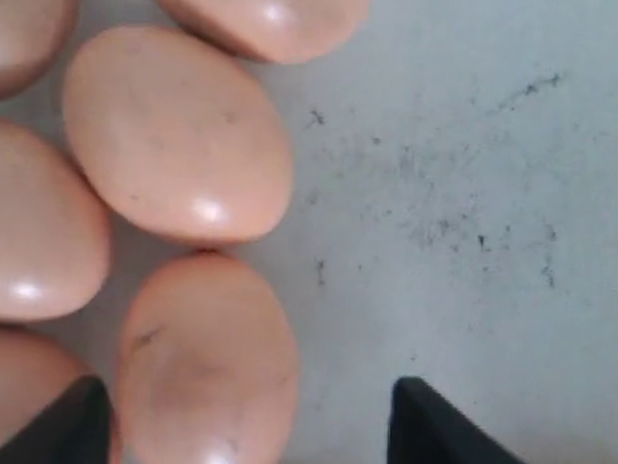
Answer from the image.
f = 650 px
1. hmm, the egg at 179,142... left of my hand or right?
left
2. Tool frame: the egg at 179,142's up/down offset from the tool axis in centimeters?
Approximately 4.5 centimeters up.
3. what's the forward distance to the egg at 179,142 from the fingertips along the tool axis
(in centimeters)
3.3 centimeters.
